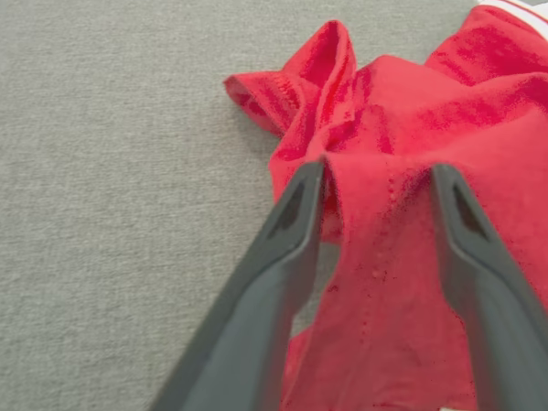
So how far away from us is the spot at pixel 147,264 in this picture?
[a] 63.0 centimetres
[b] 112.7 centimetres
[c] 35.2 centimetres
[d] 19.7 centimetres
d
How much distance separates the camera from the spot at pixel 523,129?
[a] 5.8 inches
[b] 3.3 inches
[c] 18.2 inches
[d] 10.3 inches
a
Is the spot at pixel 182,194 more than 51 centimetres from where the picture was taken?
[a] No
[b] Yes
a
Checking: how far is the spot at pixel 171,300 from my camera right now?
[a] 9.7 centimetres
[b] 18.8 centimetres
b
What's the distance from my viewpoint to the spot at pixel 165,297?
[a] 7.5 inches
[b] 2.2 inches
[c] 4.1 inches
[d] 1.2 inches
a
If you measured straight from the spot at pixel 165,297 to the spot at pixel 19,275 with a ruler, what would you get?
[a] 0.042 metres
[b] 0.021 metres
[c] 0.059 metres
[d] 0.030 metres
c
